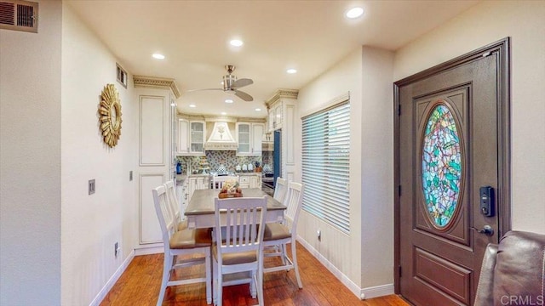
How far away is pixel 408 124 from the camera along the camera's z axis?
2.36 meters

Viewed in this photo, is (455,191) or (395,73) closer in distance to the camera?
(455,191)

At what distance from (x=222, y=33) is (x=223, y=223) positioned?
1.72 metres

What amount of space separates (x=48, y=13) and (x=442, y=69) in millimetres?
2978

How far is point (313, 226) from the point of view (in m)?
3.52

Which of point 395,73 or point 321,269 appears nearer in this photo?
point 395,73

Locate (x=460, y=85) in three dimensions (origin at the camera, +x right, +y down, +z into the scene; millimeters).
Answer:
(1439, -519, 1872)

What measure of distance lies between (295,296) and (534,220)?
77.5 inches

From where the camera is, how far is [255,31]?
2.17m

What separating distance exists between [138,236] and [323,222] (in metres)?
2.59

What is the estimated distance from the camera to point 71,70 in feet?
6.11

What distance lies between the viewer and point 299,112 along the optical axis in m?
4.09

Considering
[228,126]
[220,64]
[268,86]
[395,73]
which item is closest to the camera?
[395,73]

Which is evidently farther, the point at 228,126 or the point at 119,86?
the point at 228,126

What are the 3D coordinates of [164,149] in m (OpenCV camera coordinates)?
(-1.57, -0.06, 3.55)

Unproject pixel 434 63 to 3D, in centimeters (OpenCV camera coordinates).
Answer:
(138, -76, 208)

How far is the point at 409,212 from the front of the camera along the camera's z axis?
234cm

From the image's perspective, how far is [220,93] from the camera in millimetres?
4348

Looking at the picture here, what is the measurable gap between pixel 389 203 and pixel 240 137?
200 inches

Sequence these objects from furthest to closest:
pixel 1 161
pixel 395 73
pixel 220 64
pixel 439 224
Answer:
1. pixel 220 64
2. pixel 395 73
3. pixel 439 224
4. pixel 1 161

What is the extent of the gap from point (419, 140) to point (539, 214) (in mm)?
971

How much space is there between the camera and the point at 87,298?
6.86ft

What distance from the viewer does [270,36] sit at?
7.43 ft
